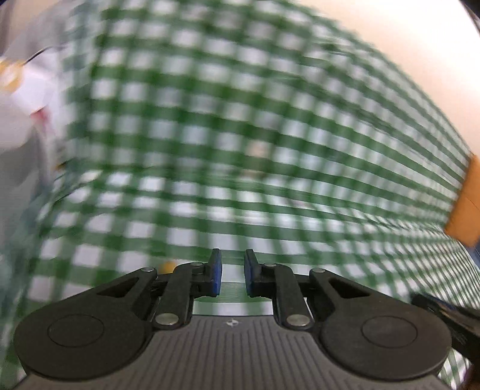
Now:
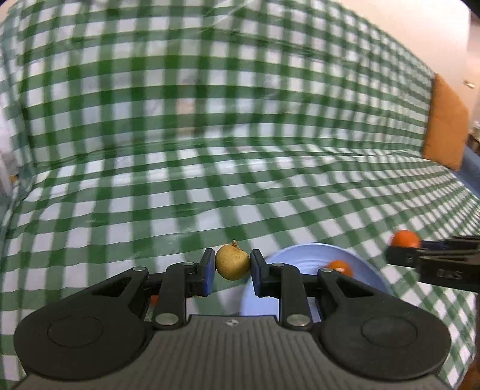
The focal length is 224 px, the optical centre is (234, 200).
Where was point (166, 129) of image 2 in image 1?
[234, 167]
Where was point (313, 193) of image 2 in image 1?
[355, 261]
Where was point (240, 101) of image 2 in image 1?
[307, 156]
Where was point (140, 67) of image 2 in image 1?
[224, 96]
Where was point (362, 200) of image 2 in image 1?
[392, 272]
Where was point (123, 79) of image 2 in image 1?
[203, 102]
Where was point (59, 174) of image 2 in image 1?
[110, 179]
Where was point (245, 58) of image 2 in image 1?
[322, 115]
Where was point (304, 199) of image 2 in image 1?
[348, 265]
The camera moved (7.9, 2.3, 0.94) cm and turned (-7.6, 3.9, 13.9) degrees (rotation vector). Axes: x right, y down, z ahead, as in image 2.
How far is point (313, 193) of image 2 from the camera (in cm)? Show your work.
In image 1: (355, 261)
Lens distortion: too large to triangulate
Depth ≈ 38.7 cm
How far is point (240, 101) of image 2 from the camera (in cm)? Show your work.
In image 1: (307, 156)
Lens distortion: too large to triangulate
Depth ≈ 43.0 cm
